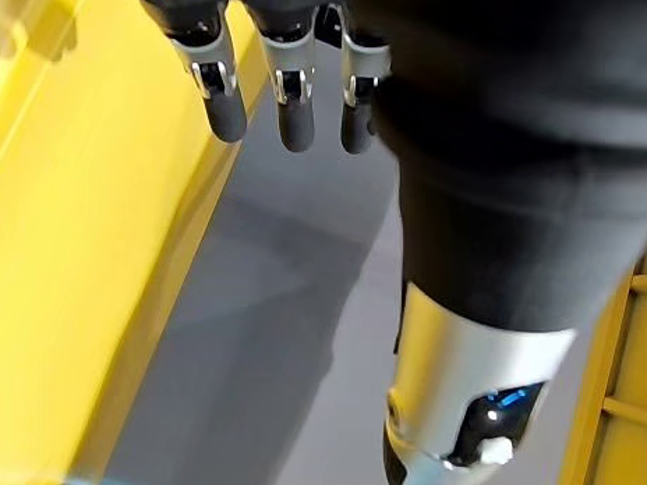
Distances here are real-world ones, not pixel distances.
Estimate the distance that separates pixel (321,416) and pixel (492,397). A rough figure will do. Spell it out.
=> Eighty-six centimetres.
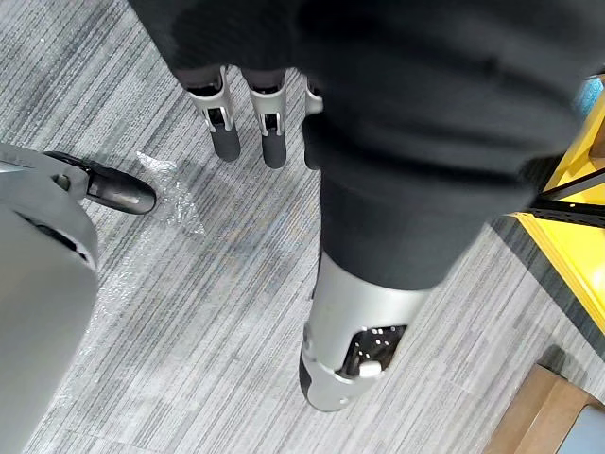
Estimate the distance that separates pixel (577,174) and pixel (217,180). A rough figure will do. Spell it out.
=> Seventy-six centimetres.
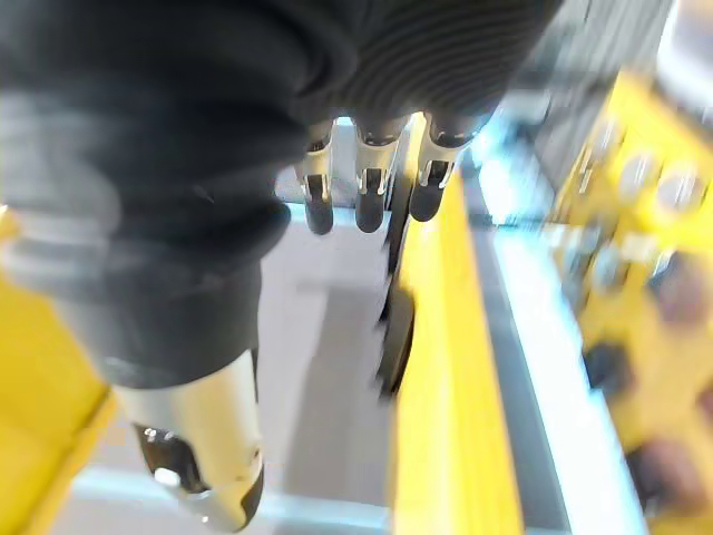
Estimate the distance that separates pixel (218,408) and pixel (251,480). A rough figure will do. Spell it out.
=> Four centimetres.
